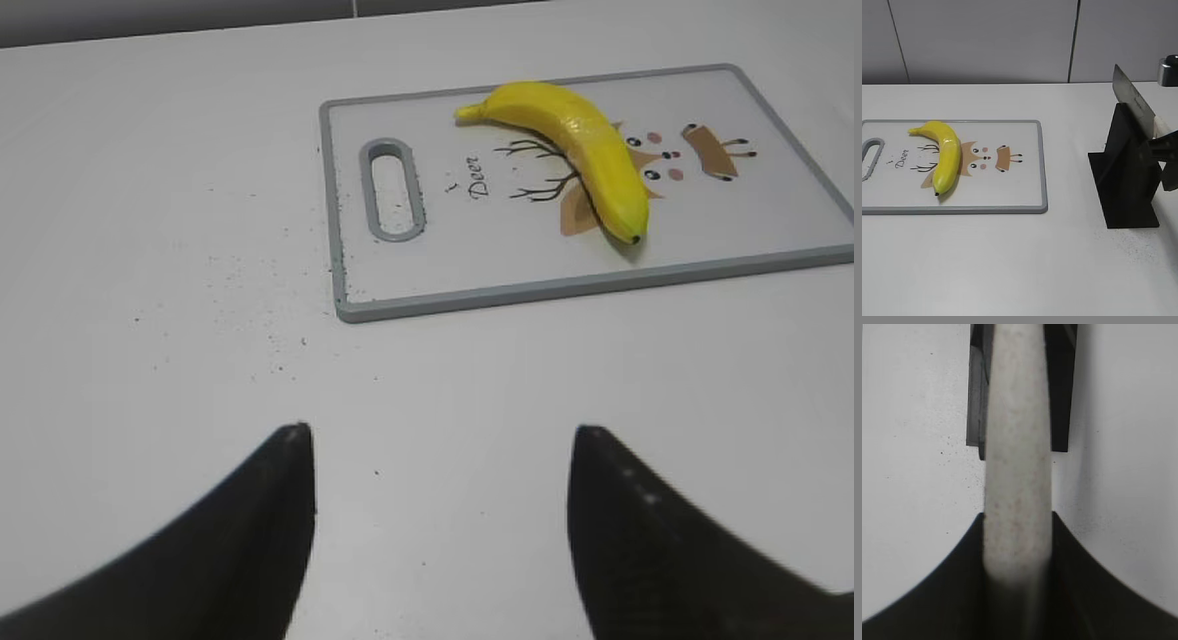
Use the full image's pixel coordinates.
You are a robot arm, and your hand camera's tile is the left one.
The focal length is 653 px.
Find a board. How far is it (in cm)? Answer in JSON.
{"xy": [561, 273], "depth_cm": 42.3}
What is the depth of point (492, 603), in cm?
30.6
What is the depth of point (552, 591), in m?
0.308
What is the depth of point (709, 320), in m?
0.404
